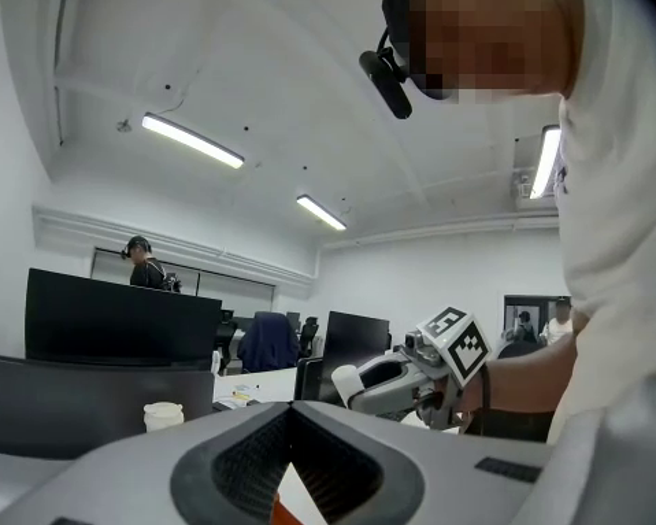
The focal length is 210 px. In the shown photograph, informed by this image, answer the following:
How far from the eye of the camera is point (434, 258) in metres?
3.700

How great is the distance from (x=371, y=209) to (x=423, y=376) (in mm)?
4318

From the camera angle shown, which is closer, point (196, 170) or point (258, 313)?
point (258, 313)

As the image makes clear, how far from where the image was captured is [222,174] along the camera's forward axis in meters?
3.115

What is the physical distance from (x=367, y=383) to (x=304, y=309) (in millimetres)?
4710

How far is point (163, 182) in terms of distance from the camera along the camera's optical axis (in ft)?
8.591

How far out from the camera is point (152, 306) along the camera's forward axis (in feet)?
1.578

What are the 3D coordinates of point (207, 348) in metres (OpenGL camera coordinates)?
(-0.444, -0.316, -0.635)

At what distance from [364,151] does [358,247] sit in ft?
6.962

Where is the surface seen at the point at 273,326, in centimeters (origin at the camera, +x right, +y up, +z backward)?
(-43.6, -51.9, -156.4)

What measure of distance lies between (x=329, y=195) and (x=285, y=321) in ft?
9.468

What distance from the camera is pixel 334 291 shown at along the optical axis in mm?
4571

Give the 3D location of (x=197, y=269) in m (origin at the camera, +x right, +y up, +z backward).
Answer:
(-2.395, -0.067, -3.354)

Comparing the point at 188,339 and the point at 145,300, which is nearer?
the point at 145,300

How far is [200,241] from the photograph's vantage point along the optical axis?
287.1cm

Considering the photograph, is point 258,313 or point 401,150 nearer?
point 258,313

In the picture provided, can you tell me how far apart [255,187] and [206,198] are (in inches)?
35.73

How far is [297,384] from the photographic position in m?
0.786

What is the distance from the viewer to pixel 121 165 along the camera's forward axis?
83.07 inches

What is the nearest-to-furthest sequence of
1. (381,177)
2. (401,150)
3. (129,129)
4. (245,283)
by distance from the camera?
(129,129) → (401,150) → (381,177) → (245,283)

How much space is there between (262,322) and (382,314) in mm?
2888

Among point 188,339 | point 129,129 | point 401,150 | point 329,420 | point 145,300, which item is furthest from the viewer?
point 401,150

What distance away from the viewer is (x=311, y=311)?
15.529 ft
